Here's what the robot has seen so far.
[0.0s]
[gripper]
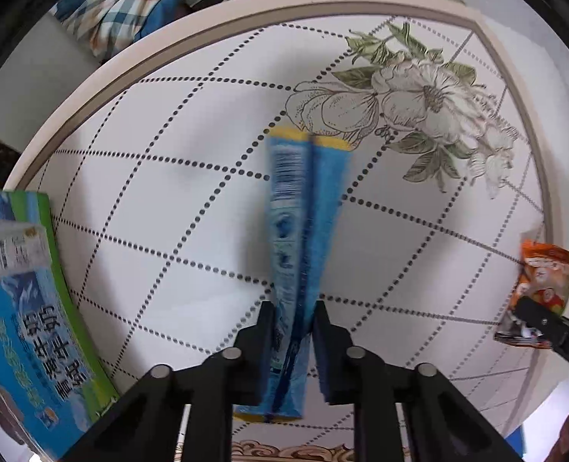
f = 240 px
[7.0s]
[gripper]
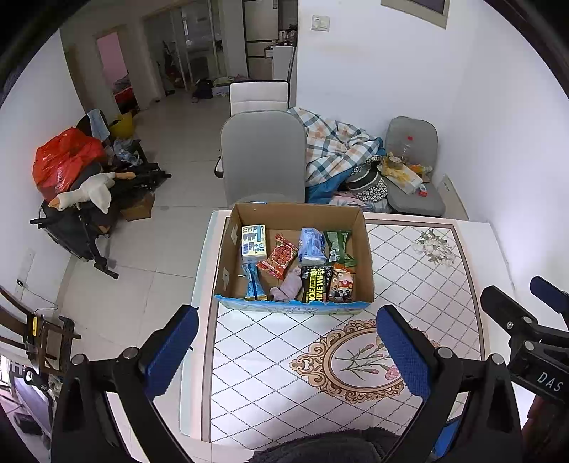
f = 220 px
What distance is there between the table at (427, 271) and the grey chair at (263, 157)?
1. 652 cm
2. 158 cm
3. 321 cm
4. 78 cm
4.
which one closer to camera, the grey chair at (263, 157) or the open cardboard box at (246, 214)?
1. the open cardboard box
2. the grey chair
1.
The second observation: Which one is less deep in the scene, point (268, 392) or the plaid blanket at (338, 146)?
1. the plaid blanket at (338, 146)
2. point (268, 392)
2.
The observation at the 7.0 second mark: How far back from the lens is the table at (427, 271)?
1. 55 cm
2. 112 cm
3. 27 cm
1.
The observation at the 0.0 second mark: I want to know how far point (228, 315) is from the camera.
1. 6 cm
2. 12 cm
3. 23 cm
2.
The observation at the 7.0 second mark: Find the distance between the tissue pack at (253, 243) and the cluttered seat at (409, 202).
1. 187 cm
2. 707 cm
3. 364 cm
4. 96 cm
4.
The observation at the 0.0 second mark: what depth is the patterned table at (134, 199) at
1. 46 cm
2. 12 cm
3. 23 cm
2.
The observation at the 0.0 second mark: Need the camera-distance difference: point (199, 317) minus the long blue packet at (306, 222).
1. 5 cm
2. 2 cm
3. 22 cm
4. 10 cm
2.
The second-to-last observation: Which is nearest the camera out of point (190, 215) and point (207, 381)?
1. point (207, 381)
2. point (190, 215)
1.
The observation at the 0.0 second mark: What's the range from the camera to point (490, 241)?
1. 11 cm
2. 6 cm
1.
